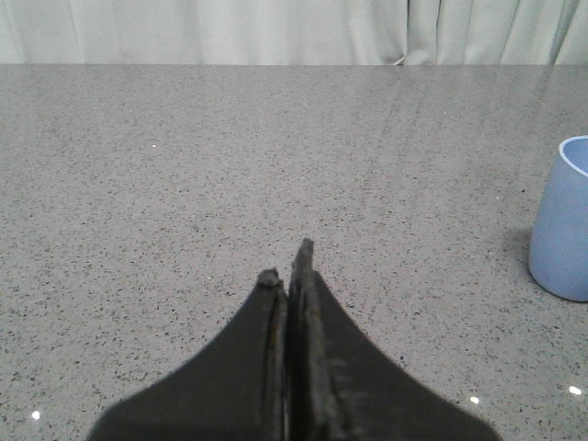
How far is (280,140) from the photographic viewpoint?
535 mm

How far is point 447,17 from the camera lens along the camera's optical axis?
74.6cm

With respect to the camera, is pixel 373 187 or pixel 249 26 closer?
pixel 373 187

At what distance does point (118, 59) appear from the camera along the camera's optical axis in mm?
719

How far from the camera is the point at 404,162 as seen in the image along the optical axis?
504 millimetres

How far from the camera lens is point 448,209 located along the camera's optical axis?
0.431 metres

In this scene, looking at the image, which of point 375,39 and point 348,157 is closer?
point 348,157

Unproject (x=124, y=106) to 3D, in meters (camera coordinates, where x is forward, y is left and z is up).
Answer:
(0.595, 0.224, 0.123)

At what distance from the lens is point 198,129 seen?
551 mm

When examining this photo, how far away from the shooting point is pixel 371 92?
0.672 metres

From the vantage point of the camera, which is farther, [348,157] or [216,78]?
[216,78]

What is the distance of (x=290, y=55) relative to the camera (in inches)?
29.55

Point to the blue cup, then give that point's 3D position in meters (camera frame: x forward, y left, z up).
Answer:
(562, 220), at (0.311, -0.184, -0.014)

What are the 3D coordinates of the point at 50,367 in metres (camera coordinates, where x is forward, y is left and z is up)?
(0.278, 0.149, -0.102)

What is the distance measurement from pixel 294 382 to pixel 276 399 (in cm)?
1.7

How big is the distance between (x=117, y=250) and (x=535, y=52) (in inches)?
30.61

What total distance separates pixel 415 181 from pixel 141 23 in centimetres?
49.0
